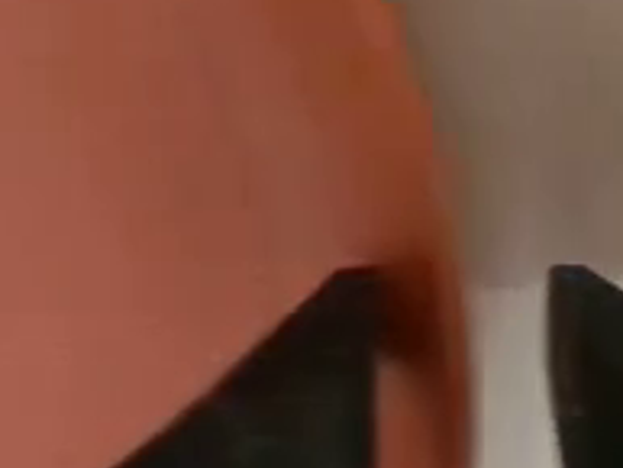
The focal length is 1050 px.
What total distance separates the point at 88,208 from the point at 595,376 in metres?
0.062

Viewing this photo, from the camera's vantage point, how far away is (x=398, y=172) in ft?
0.366

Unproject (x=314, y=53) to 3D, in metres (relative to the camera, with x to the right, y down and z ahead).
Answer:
(0.001, -0.019, 0.110)

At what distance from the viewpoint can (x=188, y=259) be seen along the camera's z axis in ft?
0.402

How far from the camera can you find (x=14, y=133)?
0.397 ft

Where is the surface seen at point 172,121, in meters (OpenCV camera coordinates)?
(-0.015, -0.013, 0.117)

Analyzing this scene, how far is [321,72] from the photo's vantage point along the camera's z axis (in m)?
0.110

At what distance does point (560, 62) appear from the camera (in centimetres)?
10.7

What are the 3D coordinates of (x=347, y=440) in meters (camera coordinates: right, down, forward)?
(0.003, 0.015, 0.079)

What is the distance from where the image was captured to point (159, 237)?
0.122 meters

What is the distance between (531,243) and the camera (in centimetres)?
11.5

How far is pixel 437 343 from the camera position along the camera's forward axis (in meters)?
0.116

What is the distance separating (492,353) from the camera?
122mm
